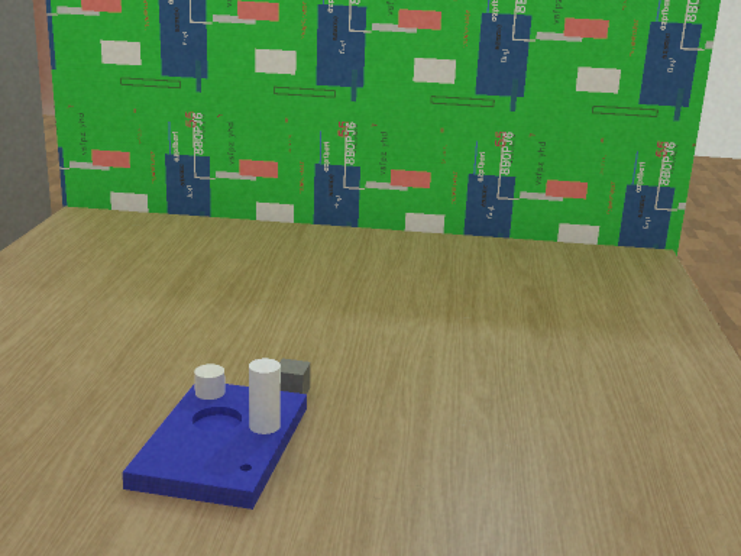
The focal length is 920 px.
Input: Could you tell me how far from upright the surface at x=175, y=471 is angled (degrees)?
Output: 89°
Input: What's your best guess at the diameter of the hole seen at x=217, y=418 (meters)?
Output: 0.04 metres
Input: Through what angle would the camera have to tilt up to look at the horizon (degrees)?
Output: 21°
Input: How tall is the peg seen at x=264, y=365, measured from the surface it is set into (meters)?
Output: 0.05 metres
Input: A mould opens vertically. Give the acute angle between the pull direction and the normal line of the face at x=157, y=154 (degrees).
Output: 90°
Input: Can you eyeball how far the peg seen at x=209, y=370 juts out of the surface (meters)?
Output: 0.02 metres
